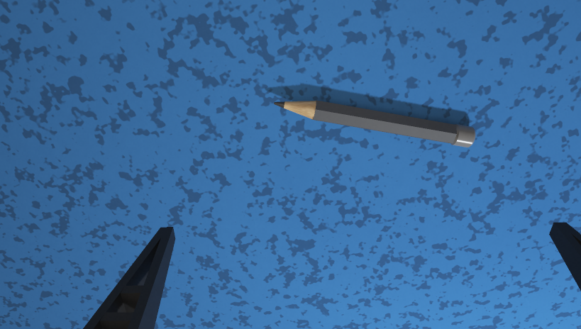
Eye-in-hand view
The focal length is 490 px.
> I need to know: is the surface at (324,6) over 50 centimeters from the camera? (yes/no)
no
> Is the surface at (72,28) nearer the camera than the surface at (399,176) is? (yes/no)
yes
> How far into the scene is the pencil at pixel (383,122), counting from the camera?
~23.3 centimeters
